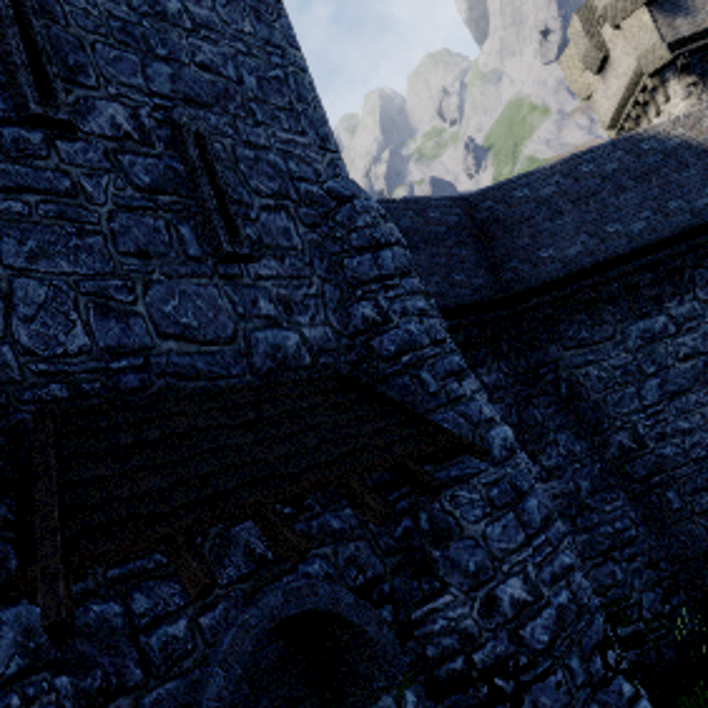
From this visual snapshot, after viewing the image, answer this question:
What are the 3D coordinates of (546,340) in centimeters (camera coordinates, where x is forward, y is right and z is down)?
(1814, 436, -34)

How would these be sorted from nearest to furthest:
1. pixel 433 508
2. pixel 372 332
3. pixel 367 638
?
pixel 367 638, pixel 433 508, pixel 372 332

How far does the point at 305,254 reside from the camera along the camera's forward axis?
36.1ft

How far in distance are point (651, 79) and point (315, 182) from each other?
15.8m

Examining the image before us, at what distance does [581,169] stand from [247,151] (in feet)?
32.5

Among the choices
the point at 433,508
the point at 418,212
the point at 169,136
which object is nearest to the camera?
the point at 169,136

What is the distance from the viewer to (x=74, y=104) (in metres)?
8.60

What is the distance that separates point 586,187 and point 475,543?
10.7m

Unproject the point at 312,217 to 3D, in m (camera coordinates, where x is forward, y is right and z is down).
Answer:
(11.53, -0.59, -1.99)

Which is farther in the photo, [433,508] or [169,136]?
[433,508]

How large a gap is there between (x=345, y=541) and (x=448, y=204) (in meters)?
10.2

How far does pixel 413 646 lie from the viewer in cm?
962

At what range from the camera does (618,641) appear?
51.1 ft

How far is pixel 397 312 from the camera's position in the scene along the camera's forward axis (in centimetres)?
1156

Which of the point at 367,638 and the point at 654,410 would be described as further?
the point at 654,410

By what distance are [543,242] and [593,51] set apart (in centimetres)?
1081

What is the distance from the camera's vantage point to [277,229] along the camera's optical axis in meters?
10.7

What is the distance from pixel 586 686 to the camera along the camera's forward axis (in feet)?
34.4

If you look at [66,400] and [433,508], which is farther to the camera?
[433,508]

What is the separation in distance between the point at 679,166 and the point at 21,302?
1531 cm

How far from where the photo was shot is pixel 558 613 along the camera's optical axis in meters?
10.6

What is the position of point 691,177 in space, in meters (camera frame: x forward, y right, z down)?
(17.80, 7.58, -3.99)

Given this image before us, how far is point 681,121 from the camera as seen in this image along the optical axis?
1800cm
